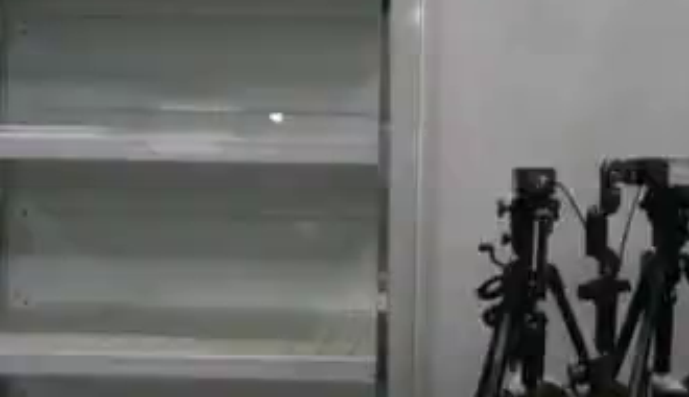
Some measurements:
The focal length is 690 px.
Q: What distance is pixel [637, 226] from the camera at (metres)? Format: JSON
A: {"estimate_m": 1.4}
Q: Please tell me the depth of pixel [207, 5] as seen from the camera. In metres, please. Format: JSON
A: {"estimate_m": 1.6}
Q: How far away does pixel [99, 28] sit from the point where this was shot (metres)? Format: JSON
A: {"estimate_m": 1.7}
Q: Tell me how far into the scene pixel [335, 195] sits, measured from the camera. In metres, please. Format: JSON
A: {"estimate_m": 1.5}
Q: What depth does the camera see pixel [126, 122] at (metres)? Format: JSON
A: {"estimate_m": 1.7}
